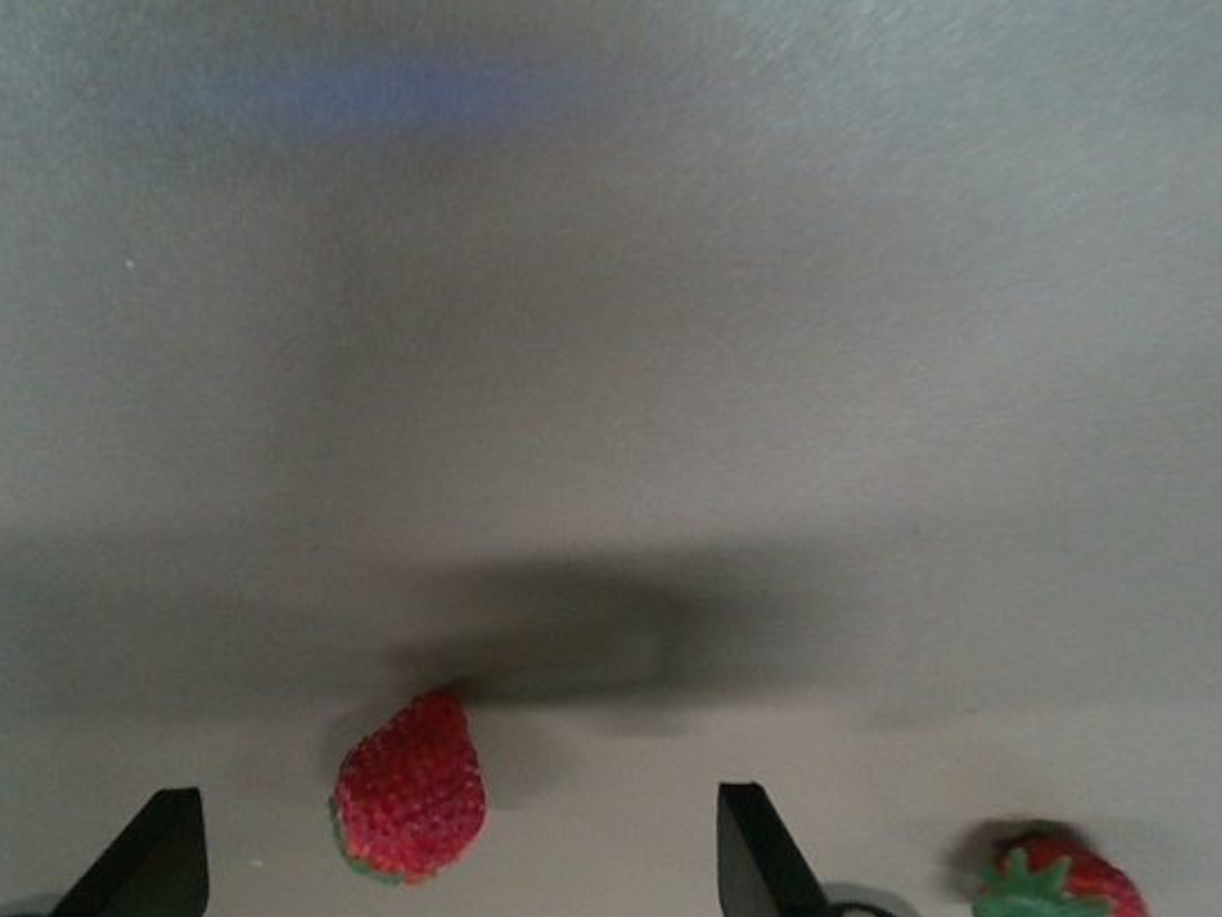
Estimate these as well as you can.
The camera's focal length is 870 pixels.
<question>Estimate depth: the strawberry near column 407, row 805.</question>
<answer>About 17.1 cm</answer>
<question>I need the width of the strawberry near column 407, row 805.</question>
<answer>About 3.4 cm</answer>
